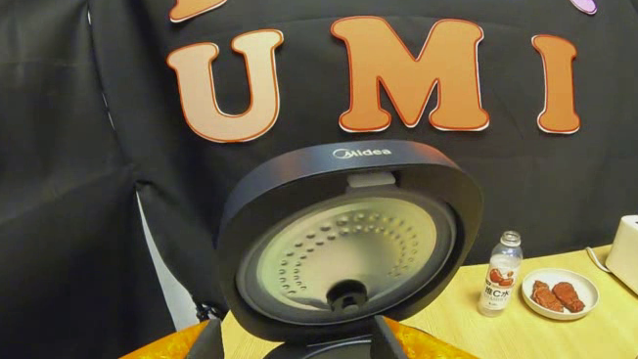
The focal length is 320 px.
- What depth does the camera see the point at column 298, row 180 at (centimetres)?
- 18.7 centimetres
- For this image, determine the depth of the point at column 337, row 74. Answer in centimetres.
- 67.0 centimetres
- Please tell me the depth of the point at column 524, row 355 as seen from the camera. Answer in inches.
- 14.8 inches
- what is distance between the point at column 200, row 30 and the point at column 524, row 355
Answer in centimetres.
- 107.7 centimetres
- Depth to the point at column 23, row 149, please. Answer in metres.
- 0.443 metres
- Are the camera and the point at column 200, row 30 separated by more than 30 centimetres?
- yes
